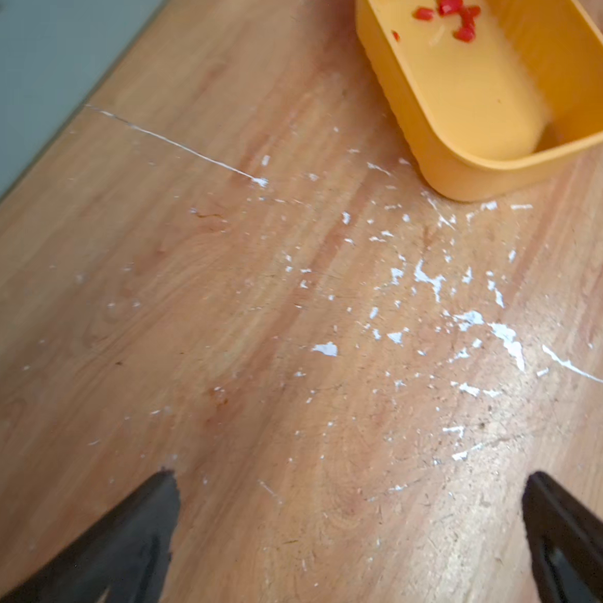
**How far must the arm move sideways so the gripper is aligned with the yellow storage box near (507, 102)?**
Right by 15.2 cm

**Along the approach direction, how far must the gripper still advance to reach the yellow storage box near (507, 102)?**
About 30.4 cm

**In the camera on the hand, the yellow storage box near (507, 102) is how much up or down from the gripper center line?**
Up by 8.7 cm

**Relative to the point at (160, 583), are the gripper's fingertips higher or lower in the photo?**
Higher

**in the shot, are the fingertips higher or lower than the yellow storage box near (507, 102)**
Lower

